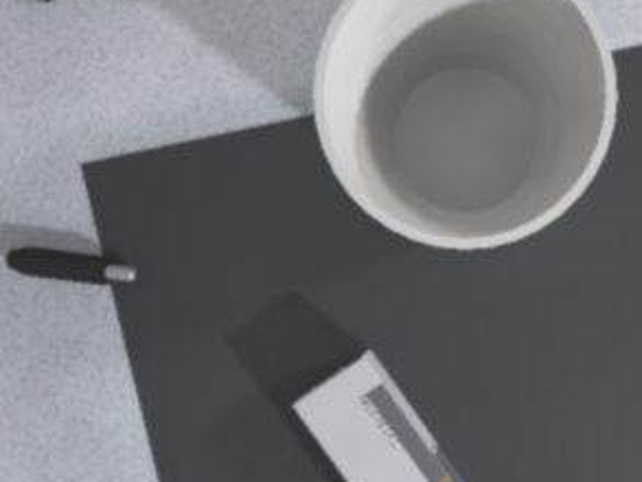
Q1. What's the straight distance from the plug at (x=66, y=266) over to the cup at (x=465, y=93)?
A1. around 0.170 meters

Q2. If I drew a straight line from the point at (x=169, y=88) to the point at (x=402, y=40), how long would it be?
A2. around 0.106 meters

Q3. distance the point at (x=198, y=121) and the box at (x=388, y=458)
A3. around 0.154 meters

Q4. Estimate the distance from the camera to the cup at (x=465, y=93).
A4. around 0.320 meters

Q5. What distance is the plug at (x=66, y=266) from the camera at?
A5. around 0.337 meters

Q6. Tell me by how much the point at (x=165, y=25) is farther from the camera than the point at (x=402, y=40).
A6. around 0.062 meters

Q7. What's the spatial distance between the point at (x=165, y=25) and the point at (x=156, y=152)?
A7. around 0.050 meters

